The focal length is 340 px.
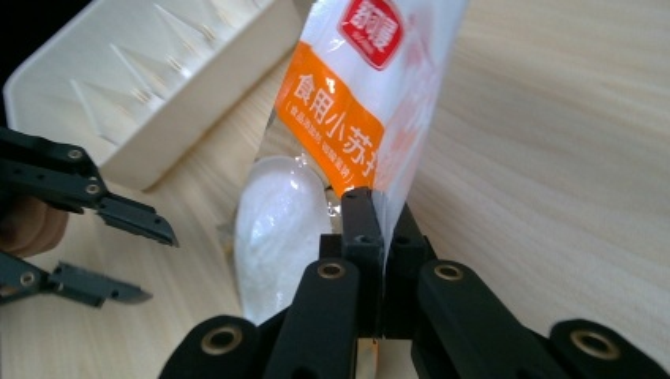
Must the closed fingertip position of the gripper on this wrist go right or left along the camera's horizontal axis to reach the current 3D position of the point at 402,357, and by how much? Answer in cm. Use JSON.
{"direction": "right", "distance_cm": 2.3}

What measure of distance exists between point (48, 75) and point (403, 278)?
0.388m

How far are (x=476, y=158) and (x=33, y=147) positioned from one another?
237 millimetres

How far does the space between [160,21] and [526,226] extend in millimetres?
375

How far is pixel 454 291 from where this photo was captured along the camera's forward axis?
0.064 metres

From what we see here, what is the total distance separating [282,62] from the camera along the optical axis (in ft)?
1.016

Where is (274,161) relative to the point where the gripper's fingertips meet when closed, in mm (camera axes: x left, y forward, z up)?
(39, 59, 20)

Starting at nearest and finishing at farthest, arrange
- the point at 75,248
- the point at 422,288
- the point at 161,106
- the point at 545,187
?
the point at 422,288 → the point at 545,187 → the point at 161,106 → the point at 75,248

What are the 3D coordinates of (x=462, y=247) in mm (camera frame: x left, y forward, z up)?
(-65, 175, -30)

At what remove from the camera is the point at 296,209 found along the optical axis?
15.9 cm

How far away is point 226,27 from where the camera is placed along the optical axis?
37.4cm

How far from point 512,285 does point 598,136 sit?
0.089m

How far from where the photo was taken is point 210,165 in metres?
0.286

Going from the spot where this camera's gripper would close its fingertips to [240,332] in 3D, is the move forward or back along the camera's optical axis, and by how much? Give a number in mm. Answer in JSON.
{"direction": "back", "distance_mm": 56}

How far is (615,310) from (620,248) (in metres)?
0.027

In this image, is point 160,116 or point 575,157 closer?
point 575,157

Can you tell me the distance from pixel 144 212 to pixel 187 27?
0.866 ft

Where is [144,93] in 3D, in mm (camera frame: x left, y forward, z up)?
(205, 370, 103)

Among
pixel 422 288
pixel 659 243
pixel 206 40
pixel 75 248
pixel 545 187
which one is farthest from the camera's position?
pixel 206 40

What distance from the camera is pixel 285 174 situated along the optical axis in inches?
6.54

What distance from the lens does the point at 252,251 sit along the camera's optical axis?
17.0 centimetres

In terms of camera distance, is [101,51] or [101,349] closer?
[101,349]

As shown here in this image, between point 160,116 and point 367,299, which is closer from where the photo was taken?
point 367,299

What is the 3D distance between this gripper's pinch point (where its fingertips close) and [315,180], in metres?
0.047

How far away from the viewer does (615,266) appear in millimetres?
147

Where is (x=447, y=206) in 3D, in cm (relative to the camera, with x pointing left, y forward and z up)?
(-6.2, 18.8, -0.9)

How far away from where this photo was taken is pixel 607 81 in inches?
7.28
